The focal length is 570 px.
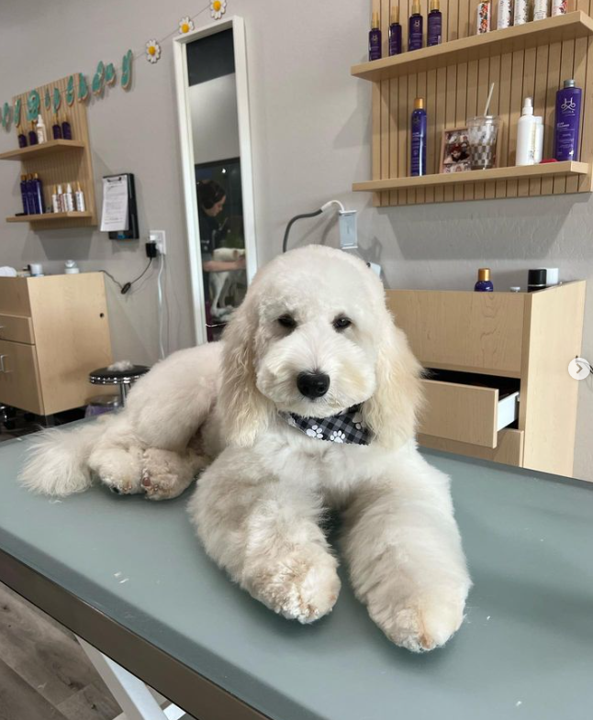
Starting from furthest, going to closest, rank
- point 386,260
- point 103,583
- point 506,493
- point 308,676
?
point 386,260 → point 506,493 → point 103,583 → point 308,676

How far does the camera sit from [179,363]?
1233 millimetres

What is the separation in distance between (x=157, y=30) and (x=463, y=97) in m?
1.78

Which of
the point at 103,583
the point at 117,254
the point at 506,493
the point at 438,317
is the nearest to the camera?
the point at 103,583

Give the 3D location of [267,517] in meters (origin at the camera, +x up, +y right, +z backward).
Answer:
(-0.21, -0.04, -0.78)

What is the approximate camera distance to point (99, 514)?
100 centimetres

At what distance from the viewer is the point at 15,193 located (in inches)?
166

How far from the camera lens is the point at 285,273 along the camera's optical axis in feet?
2.68

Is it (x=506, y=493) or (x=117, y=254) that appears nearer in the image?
(x=506, y=493)

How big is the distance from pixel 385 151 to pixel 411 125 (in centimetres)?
18

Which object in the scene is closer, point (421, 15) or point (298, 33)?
point (421, 15)

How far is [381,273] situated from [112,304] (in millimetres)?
1971

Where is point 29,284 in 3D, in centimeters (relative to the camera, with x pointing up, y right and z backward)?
(42, -150, -323)

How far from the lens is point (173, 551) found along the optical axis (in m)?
0.87

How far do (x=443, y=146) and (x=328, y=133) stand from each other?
0.59 m

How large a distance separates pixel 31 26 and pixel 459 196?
3248 mm

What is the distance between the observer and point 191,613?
719mm

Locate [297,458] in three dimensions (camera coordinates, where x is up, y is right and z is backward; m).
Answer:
(-0.15, 0.00, -0.87)

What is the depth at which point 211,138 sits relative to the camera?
2.81 meters

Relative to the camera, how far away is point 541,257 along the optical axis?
2.00 meters

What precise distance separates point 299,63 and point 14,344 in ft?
7.48

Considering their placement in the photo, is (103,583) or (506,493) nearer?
(103,583)

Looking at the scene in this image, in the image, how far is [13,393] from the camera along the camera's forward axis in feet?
11.7
